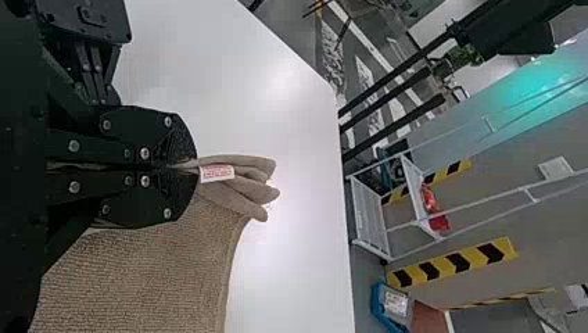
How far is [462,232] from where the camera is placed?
1.850 meters

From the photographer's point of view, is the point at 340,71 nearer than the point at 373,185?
No

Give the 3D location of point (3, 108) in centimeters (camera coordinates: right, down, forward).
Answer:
(-9.7, -1.9, 9.9)

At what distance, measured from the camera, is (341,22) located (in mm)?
4431

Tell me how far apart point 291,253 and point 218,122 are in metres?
0.204

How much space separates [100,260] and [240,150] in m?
0.227

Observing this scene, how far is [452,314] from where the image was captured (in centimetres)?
270.4

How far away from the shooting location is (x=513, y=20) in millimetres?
1522

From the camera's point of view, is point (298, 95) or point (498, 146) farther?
point (498, 146)

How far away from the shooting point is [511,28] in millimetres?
1540

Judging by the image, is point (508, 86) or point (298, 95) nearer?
point (298, 95)

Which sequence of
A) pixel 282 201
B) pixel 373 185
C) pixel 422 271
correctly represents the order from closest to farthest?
pixel 282 201 → pixel 422 271 → pixel 373 185

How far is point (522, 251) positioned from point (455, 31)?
126.7 centimetres

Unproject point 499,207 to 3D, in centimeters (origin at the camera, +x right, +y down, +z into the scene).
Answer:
(119.9, 25.1, 177.8)

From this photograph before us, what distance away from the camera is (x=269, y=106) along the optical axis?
529mm

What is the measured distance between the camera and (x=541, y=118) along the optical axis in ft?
6.077

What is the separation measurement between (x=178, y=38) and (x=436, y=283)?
7.043ft

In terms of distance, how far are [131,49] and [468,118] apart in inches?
96.24

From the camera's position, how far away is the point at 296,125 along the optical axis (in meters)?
0.560

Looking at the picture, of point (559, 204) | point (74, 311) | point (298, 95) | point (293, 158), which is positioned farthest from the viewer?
point (559, 204)

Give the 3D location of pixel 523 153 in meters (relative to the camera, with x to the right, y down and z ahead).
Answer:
(1.380, -0.073, 1.830)

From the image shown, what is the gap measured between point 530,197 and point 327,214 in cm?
152.9

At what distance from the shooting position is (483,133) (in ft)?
6.881
